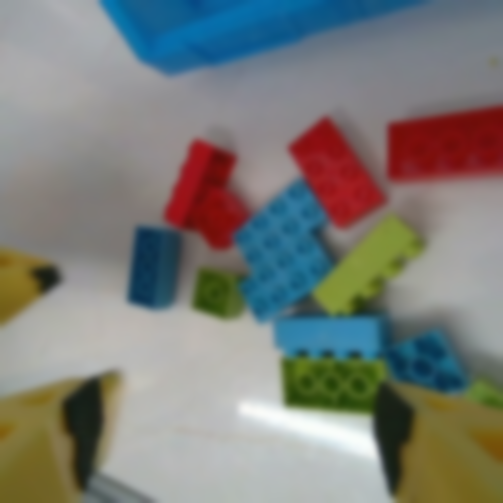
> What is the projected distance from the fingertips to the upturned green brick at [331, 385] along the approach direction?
approx. 115 millimetres
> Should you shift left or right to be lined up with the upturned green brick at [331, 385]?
right
